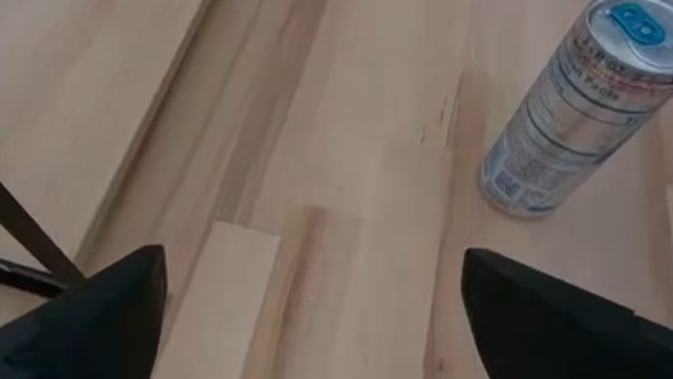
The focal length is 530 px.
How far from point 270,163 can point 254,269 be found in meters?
0.07

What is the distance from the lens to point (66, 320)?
0.07 metres

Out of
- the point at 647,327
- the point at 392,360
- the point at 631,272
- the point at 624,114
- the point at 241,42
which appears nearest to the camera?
the point at 647,327

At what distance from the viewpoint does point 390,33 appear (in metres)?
0.42

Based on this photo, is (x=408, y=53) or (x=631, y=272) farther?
(x=408, y=53)

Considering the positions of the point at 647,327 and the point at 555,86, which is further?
the point at 555,86

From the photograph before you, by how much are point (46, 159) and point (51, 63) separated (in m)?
0.07

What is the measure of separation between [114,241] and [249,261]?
0.08 metres

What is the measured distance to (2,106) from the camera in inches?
11.47

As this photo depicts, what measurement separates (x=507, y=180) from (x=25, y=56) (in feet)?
1.00

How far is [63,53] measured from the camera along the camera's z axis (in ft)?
1.03

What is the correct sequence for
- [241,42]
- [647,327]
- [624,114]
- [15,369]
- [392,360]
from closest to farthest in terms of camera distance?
[15,369] → [647,327] → [624,114] → [392,360] → [241,42]

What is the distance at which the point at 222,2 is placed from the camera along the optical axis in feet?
1.36

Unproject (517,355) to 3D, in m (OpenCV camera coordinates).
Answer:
(0.030, 0.028, 0.092)

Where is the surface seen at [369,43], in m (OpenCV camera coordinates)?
(0.024, -0.111, 0.411)

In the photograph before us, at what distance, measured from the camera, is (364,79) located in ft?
1.29

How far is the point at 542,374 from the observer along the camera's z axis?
8.6cm

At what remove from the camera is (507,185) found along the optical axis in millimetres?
332

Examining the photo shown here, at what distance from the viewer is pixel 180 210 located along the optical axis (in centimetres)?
32.3

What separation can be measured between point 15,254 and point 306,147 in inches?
7.31

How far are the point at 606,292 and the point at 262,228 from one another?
0.21 m

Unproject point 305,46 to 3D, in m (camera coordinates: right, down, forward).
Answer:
(-0.025, -0.108, 0.402)

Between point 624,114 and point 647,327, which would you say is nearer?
point 647,327
